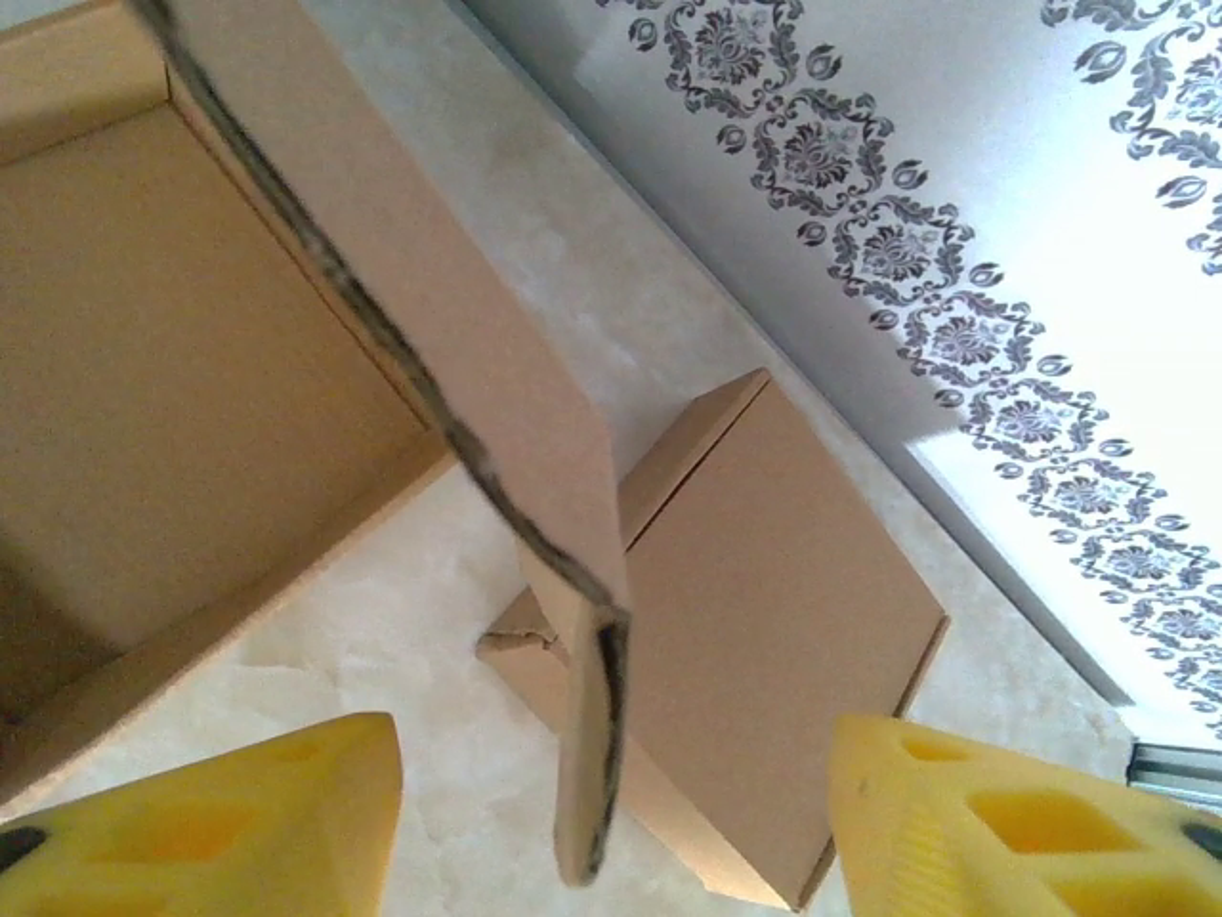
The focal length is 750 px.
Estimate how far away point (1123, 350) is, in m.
0.33
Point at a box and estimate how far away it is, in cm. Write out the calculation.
Pixel: (783, 619)
Endpoints: (649, 828), (832, 459)
Apparent span = sqrt((832 - 649)**2 + (828 - 459)**2) = 412 px
Physical span ~ 17.1 cm
Distance from the camera = focal length * physical span / apparent span = 750 * 17.1 / 412 = 31.1 cm
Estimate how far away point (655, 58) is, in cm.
33.4
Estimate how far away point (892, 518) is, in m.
0.42
